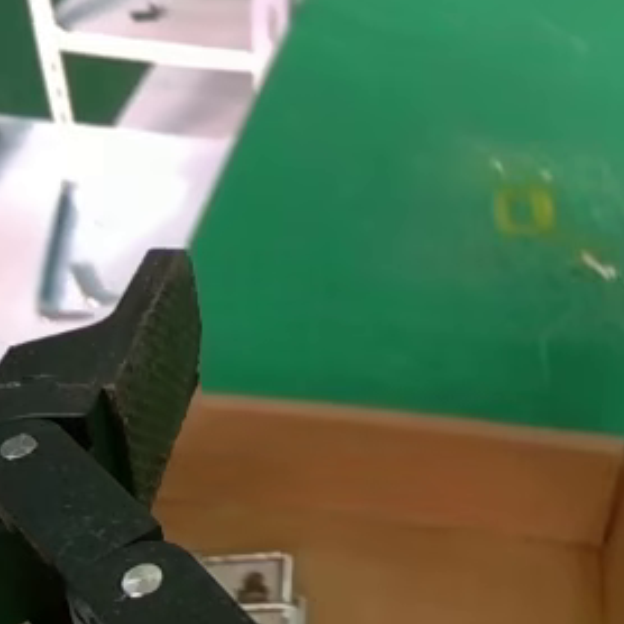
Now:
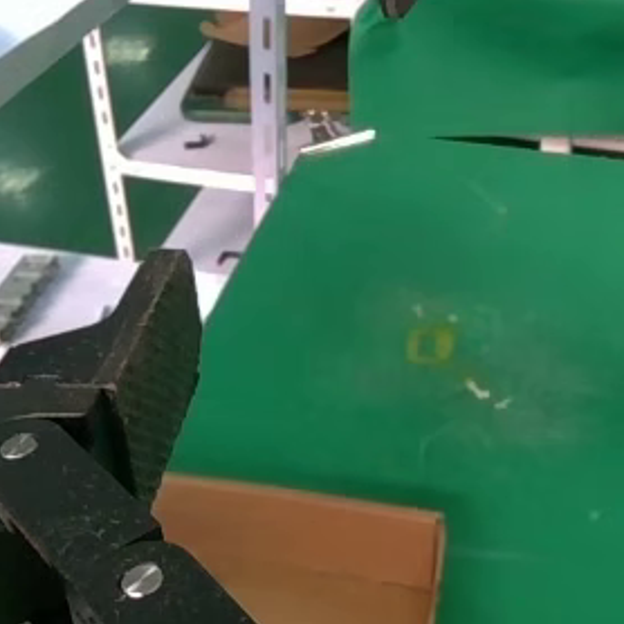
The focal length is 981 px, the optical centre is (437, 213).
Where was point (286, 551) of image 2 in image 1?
[385, 501]
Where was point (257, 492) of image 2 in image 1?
[348, 419]
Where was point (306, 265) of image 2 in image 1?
[340, 113]
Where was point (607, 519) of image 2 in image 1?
out of view
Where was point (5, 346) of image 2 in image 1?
out of view
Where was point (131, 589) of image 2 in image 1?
on the gripper
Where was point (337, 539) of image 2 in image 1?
[467, 483]
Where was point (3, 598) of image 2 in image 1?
on the gripper
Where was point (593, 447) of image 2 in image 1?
out of view
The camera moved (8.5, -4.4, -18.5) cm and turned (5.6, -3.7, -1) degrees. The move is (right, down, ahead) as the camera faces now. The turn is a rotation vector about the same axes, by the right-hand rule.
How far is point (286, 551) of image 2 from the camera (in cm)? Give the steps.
In image 1: (385, 501)
Lens distortion: small
With the camera's turn undone = (385, 501) rotated by (-5.6, 3.7, 1) degrees = (442, 608)
Parallax in x = 442 − 286 = 156 px
Pixels from centre = 442 − 437 = 5 px
Depth = (focal length × move right − pixels from centre × move ahead) / parallax = (981 × 8.5 − 5 × (-18.5)) / 156 = (8338.5 − (-92.5)) / 156 = 8431 / 156 = 54.0 cm
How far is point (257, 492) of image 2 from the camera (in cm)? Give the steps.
In image 1: (348, 419)
Lens distortion: small
With the camera's turn undone = (348, 419) rotated by (-5.6, 3.7, 1) degrees = (406, 519)
Parallax in x = 406 − 257 = 149 px
Pixels from centre = 406 − 437 = -31 px
Depth = (focal length × move right − pixels from centre × move ahead) / parallax = (981 × 8.5 − (-31) × (-18.5)) / 149 = (8338.5 − 573.5) / 149 = 7765 / 149 = 52.1 cm
